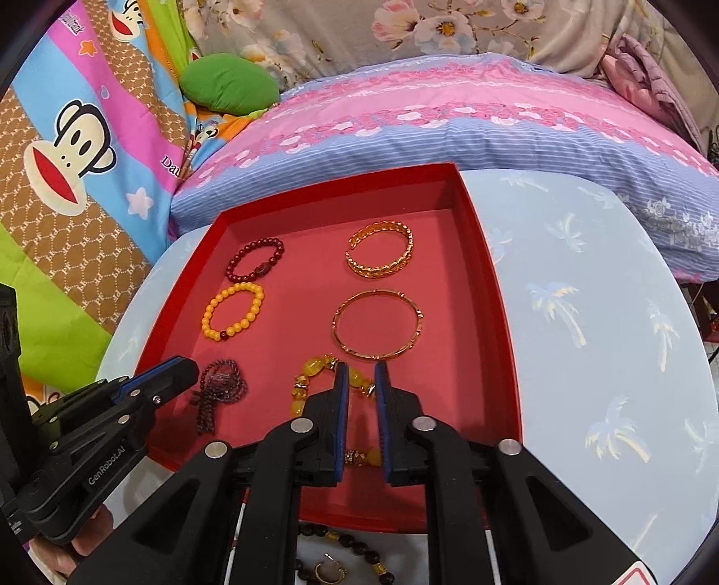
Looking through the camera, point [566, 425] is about 11.0 centimetres away.
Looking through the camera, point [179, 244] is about 36.9 centimetres away.
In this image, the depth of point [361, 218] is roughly 25.3 centimetres.
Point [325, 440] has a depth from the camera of 7.3 centimetres.
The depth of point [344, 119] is 39.7 centimetres.
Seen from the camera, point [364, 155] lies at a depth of 31.4 centimetres.
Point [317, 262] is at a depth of 23.7 centimetres.
